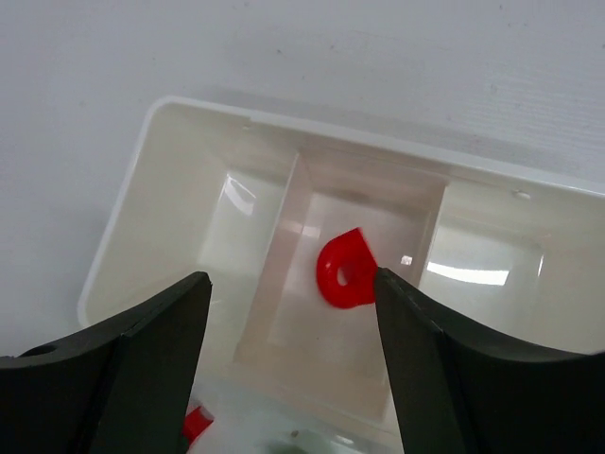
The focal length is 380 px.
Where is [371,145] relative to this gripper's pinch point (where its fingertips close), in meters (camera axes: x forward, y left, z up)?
(0.035, -0.038, 0.061)

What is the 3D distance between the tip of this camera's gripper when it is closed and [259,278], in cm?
6.5

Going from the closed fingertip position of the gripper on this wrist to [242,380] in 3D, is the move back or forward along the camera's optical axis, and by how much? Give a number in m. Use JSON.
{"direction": "forward", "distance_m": 0.041}

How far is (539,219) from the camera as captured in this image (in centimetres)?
20.1

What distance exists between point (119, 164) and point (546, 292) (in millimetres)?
343

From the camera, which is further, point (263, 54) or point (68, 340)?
point (263, 54)

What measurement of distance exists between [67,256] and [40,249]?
0.101ft

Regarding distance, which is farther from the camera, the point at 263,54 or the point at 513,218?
the point at 263,54

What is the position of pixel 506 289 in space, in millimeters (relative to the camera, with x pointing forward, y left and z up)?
(243, -132, -39)

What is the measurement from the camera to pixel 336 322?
0.857ft

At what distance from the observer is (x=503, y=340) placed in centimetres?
7.8

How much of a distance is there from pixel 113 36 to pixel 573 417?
42.4cm

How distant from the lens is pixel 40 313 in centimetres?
31.6

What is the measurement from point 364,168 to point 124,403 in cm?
16.9

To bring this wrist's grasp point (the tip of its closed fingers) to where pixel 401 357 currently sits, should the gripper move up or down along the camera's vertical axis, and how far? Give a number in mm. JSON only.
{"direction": "down", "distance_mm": 19}

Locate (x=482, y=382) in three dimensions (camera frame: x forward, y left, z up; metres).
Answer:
(0.060, -0.029, -0.025)

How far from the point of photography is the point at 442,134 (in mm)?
271

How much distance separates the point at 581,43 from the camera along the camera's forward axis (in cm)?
26.2

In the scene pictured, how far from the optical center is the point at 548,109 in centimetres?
25.9

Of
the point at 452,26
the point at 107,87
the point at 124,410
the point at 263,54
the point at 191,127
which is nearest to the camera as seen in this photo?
the point at 124,410

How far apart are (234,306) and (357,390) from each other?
10.6 cm

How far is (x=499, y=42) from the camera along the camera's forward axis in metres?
0.274

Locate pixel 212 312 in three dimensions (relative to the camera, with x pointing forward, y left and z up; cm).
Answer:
(28.4, 7.0, -6.3)

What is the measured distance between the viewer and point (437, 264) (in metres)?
0.254

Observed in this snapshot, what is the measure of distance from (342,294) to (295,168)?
0.310 feet

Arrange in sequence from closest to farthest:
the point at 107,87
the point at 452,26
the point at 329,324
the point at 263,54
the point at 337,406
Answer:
the point at 337,406 < the point at 329,324 < the point at 452,26 < the point at 263,54 < the point at 107,87

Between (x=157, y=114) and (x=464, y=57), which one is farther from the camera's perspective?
(x=464, y=57)
